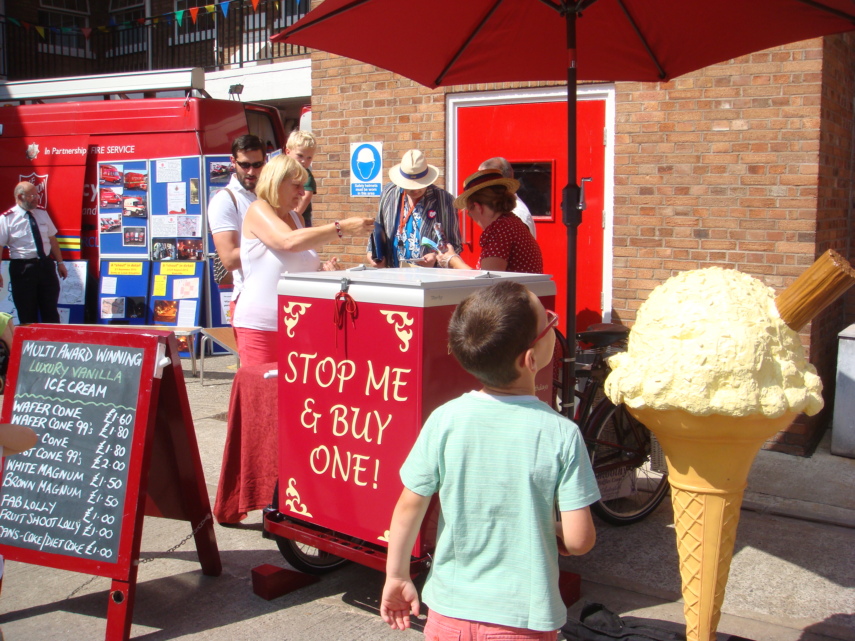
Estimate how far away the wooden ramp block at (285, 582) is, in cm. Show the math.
Edges: (261, 597), (315, 575)
True span ≈ 26.4 cm
Span in the image = √((315 − 261)² + (597 − 575)²) = 58 px
Focal length ≈ 740 px
Distance = focal length × true span / span in the image = 740 × 26.4 / 58 = 336.8 cm
